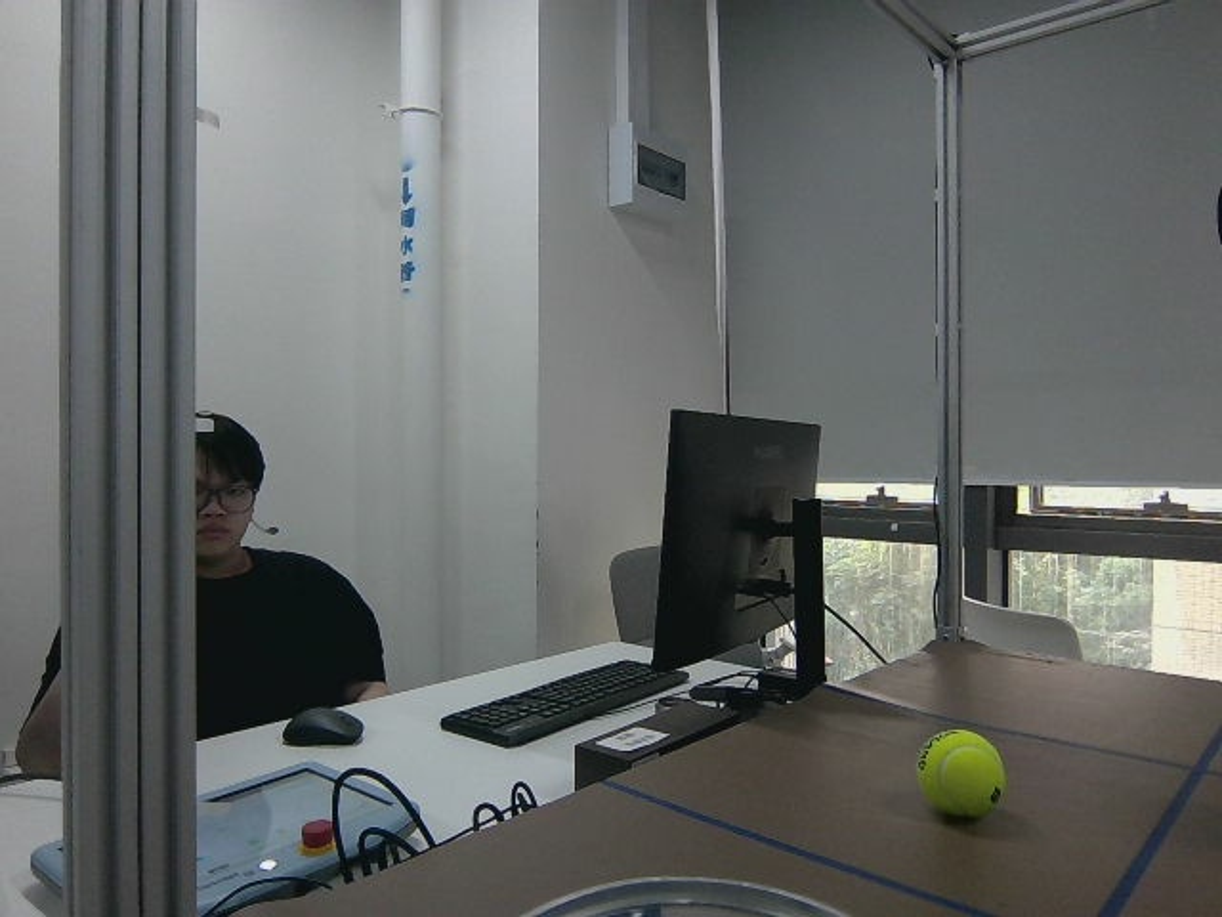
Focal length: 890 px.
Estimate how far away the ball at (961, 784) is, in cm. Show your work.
Physical span ≈ 6.6 cm
Edges: (961, 730), (961, 816)
Span in pixels = 816 - 730 = 86 px
Depth = focal length · physical span / span in pixels = 890 · 6.6 / 86 = 68.3 cm
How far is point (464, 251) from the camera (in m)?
2.699
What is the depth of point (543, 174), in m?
2.574
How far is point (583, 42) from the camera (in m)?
2.735
